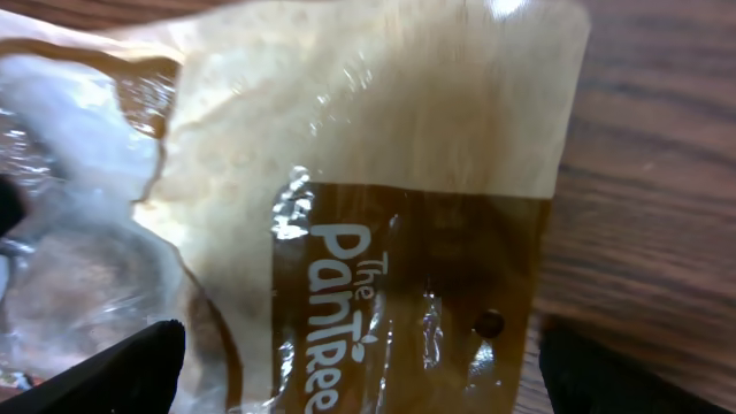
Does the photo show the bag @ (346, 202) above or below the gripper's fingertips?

above

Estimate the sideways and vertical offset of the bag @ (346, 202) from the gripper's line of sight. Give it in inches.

left: 0.2, up: 1.3

